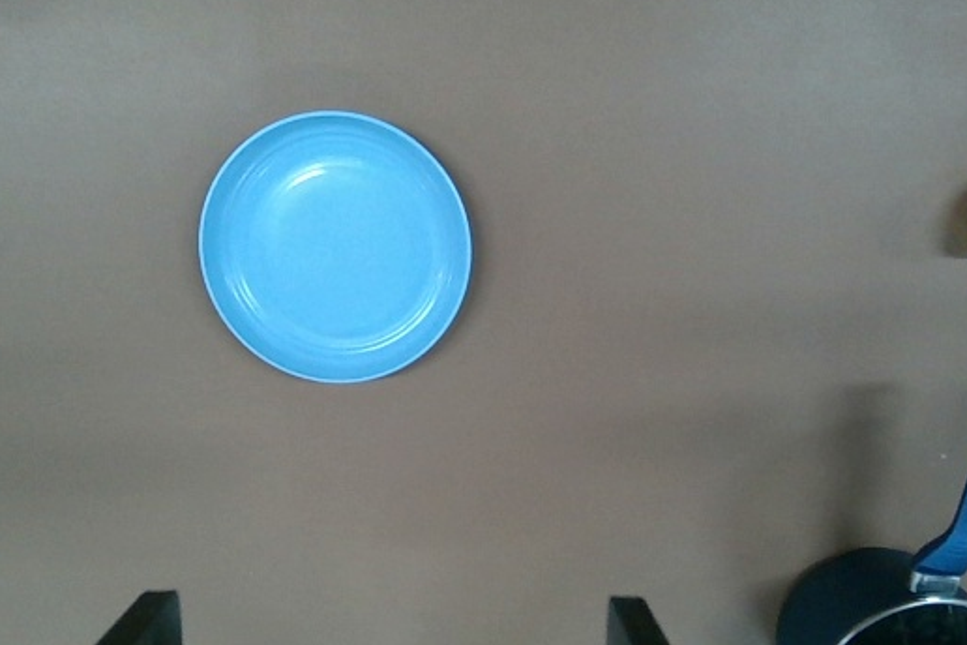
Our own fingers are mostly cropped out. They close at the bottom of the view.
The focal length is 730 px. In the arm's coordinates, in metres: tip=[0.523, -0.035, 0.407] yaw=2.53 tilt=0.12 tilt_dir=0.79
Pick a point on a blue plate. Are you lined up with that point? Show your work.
Blue plate: at (334, 233)
Spot straight below the gripper: (439, 305)
Error right in the picture ≈ -0.078 m
Error up in the picture ≈ 0.055 m
Picture right, in the arm's axes = (cos(yaw), sin(yaw)) = (cos(2.53), sin(2.53)) = (-0.819, 0.574)
Picture up, in the arm's axes = (-sin(yaw), cos(yaw)) = (-0.574, -0.819)
Move = error right × picture right + error up × picture up = -0.078 × (-0.819, 0.574) + 0.055 × (-0.574, -0.819) = (0.032, -0.090) m
New position = tip + move = (0.523, -0.035) + (0.032, -0.090) = (0.555, -0.125) m
Distance to move = √(0.032² + (-0.090)²) = 0.096 m
Lined up (within 0.02 m)? 0.096 ≥ 0.02, so no
